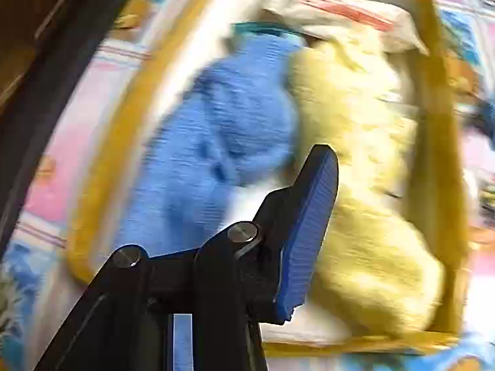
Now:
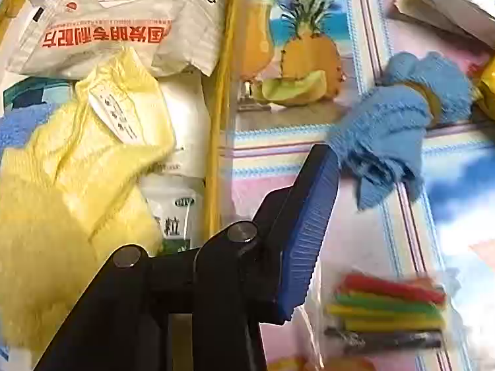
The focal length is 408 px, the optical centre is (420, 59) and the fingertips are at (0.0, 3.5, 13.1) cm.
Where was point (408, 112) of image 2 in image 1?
out of view
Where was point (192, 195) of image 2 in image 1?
[412, 117]
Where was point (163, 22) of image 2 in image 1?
[388, 20]
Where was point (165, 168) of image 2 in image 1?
[389, 100]
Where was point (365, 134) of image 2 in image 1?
out of view
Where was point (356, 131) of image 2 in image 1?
out of view
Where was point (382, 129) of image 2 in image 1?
out of view
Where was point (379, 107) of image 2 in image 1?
out of view
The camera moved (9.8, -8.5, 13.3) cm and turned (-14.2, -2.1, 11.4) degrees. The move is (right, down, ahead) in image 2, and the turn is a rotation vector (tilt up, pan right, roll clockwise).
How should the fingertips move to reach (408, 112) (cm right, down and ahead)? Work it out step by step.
In image 1: out of view, so can't triangulate
Depth ≈ 16.9 cm
Right of the camera = (x − centre x) × depth / focal length = (408 − 420) × 16.9 / 408 = -0.5 cm
Down from the camera = (y − centre y) × depth / focal length = (112 − 59) × 16.9 / 408 = 2.2 cm
Offset = (right, down, depth) − fingertips = (-0.5, 2.2, 16.9) − (0.0, 3.5, 13.1) = (-0.5, -1.3, 3.8) cm
Between the fingers? no
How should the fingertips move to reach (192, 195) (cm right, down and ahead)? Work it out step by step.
In image 1: (412, 117)
Lens distortion: too large to triangulate
Depth ≈ 14.6 cm
Right of the camera ≈ -9.7 cm
Down from the camera ≈ 5.8 cm
Offset = (right, down, depth) − fingertips = (-9.7, 5.8, 14.6) − (0.0, 3.5, 13.1) = (-9.7, 2.3, 1.5) cm
Between the fingers? no
